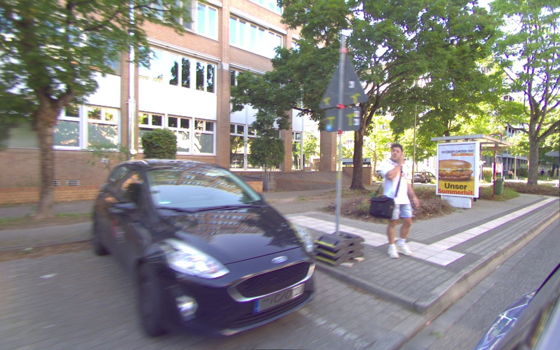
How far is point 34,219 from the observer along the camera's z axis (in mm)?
6066

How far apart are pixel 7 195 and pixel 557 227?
15.8m

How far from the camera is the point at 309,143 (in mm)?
62156

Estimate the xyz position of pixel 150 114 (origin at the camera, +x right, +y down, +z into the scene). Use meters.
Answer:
(-6.94, -3.02, 15.98)

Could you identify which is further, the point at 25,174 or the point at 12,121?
the point at 25,174

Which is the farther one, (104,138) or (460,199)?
(104,138)

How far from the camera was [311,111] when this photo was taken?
1568 centimetres

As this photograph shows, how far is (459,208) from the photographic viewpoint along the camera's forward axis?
31.6 feet

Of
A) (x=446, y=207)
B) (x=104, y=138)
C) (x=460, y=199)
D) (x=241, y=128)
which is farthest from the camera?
(x=241, y=128)

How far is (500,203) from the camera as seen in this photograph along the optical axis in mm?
11328

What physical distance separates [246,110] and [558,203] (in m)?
16.8

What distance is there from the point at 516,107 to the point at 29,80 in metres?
23.7

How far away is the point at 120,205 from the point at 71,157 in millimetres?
13313

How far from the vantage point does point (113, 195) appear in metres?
3.76

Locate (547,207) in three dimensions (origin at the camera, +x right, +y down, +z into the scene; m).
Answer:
(9.94, 1.28, 10.64)

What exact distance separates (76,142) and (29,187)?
268 cm

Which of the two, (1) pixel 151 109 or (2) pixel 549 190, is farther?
(2) pixel 549 190

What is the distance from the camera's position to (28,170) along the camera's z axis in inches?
492

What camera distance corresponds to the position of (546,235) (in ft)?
23.1

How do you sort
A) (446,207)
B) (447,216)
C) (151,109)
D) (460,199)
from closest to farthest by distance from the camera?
(447,216) → (446,207) → (460,199) → (151,109)

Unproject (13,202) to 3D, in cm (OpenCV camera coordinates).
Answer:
(-779, 88, 859)

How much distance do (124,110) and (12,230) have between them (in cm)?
1040

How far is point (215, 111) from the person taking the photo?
18.3m
